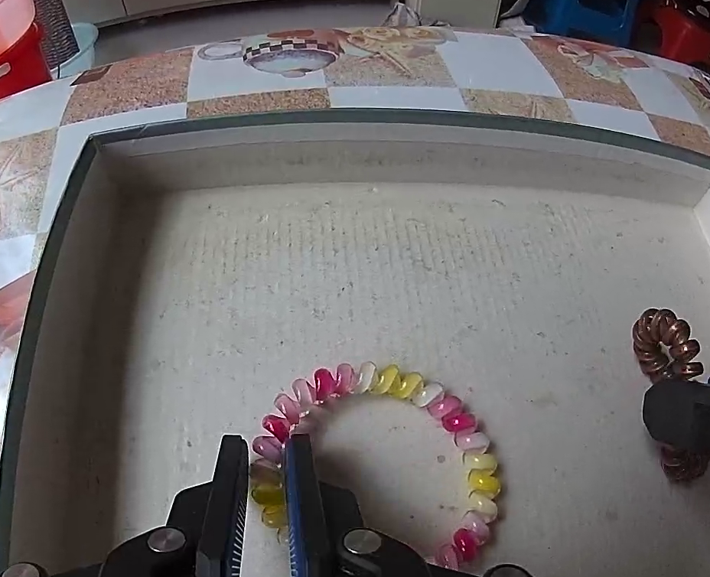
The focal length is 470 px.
From where the picture was taken, the surface at 130,533 is about 0.112 m away.
Along the camera's viewing axis, the surface at 539,63 is 0.245 m out.
The camera sees the surface at 340,375 at a depth of 0.140 m.
The direct distance between the surface at 665,438 and the tray at 417,264 works out to 0.104 m.
Depth comparison of the surface at 173,66 and the surface at 485,380: the farther is the surface at 173,66.
Between the surface at 665,438 and the tray at 417,264, the nearer to the camera turns out to be the surface at 665,438.
The surface at 383,246 has a depth from the camera of 0.169 m.
